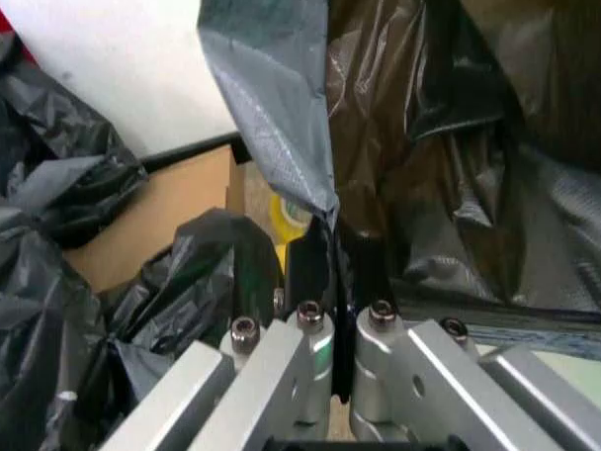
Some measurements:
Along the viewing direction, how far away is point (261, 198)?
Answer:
20.6in
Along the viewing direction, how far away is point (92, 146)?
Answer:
18.6in
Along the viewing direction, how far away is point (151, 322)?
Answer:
11.4in
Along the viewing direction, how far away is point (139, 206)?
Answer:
19.4in
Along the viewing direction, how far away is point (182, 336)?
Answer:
11.4in
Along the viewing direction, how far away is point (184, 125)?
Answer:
21.1in
